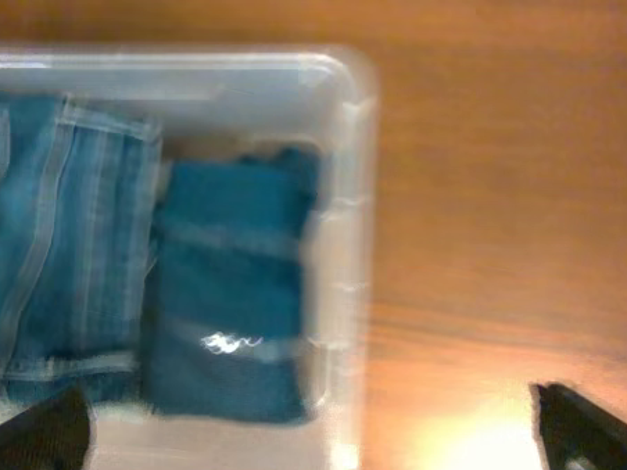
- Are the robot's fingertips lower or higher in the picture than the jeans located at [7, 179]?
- lower
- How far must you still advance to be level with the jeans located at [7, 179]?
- 23.5 cm
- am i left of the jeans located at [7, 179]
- nope
